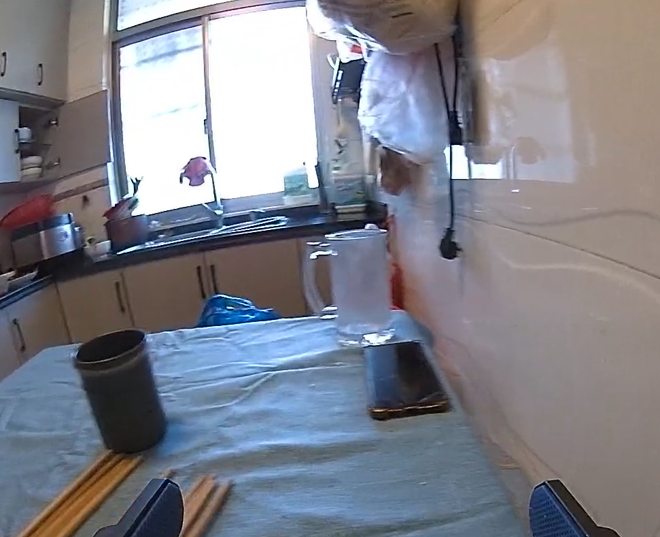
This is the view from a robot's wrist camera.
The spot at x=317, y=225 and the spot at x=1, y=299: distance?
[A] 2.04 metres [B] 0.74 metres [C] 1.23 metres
[C]
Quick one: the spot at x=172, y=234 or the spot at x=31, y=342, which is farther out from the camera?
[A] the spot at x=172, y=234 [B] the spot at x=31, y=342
[A]
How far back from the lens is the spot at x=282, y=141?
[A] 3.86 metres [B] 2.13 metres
[B]
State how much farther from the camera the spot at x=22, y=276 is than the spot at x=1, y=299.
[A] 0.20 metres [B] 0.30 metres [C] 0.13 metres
[B]
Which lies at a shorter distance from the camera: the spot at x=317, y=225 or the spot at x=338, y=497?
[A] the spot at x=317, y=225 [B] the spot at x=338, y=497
[B]
